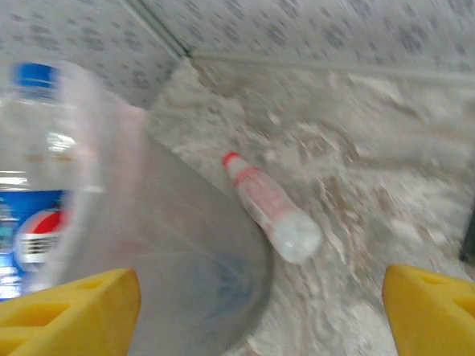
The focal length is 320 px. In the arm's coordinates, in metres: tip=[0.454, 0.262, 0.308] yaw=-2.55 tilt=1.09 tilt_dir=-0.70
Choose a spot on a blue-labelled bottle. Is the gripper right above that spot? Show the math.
Blue-labelled bottle: at (32, 203)
Going straight down, the gripper lands at: (398, 337)
Gap right in the image ≈ -0.185 m
Gap up in the image ≈ 0.075 m
Image right, in the arm's axes = (cos(yaw), sin(yaw)) = (cos(-2.55), sin(-2.55)) = (-0.830, -0.558)
Image up, in the arm's axes = (-sin(yaw), cos(yaw)) = (0.558, -0.830)
Move = gap right × image right + gap up × image up = -0.185 × (-0.830, -0.558) + 0.075 × (0.558, -0.830) = (0.195, 0.041) m
Goal = tip + move = (0.454, 0.262) + (0.195, 0.041) = (0.649, 0.303) m
Distance to move = √(0.195² + 0.041²) = 0.199 m
Lined up (within 0.02 m)? 0.199 ≥ 0.02, so no
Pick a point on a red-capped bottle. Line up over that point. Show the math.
Red-capped bottle: at (269, 207)
Going straight down, the gripper lands at: (398, 337)
Gap right in the image ≈ -0.104 m
Gap up in the image ≈ 0.137 m
Image right, in the arm's axes = (cos(yaw), sin(yaw)) = (cos(-2.55), sin(-2.55)) = (-0.830, -0.558)
Image up, in the arm's axes = (-sin(yaw), cos(yaw)) = (0.558, -0.830)
Move = gap right × image right + gap up × image up = -0.104 × (-0.830, -0.558) + 0.137 × (0.558, -0.830) = (0.163, -0.056) m
Goal = tip + move = (0.454, 0.262) + (0.163, -0.056) = (0.617, 0.206) m
Distance to move = √(0.163² + (-0.056)²) = 0.172 m
Already lined up (within 0.02 m)? 0.172 ≥ 0.02, so no
